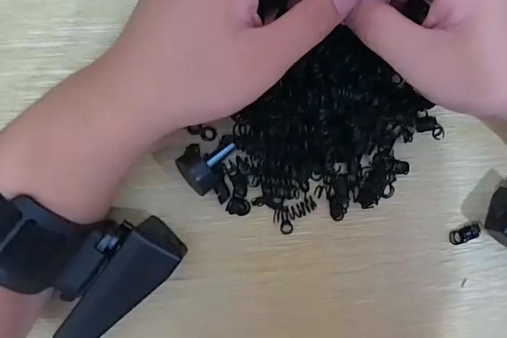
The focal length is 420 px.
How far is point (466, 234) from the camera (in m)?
0.25
